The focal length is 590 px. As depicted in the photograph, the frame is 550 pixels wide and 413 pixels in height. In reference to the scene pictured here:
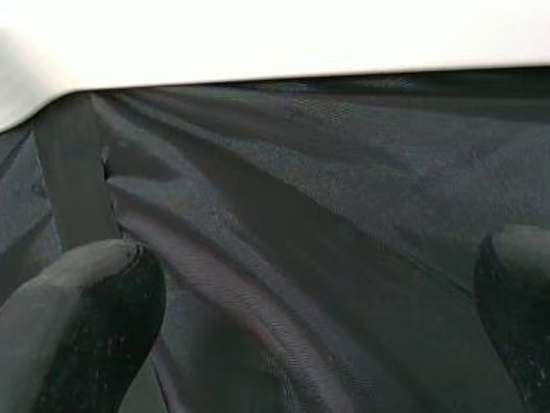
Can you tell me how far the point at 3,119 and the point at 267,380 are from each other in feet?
0.414

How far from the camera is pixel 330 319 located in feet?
0.425

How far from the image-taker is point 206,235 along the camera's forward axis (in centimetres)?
15.2

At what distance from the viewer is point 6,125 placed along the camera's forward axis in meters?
0.193

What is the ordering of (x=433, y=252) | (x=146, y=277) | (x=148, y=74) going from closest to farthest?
(x=146, y=277), (x=433, y=252), (x=148, y=74)

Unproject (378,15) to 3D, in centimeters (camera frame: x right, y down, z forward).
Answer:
(2.5, -4.7, 14.5)

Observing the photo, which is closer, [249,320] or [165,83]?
[249,320]

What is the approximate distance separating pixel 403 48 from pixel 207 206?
6.5 cm

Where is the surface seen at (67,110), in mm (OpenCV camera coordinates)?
(-69, -32, 194)

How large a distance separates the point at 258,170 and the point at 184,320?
0.045 meters

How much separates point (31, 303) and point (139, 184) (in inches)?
3.87

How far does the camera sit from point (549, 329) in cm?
7.9

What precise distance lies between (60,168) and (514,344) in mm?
141

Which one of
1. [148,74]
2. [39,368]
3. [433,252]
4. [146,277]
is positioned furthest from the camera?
[148,74]

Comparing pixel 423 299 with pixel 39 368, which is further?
pixel 423 299

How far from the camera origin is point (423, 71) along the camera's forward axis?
0.524 feet

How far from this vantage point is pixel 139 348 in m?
0.098

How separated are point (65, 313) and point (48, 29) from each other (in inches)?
5.12

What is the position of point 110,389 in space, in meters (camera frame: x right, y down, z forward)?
(-0.023, 0.025, 0.081)

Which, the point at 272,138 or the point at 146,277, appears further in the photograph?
the point at 272,138

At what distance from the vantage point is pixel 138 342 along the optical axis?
3.78 inches

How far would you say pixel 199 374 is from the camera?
0.132 metres

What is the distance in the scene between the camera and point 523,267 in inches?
3.37
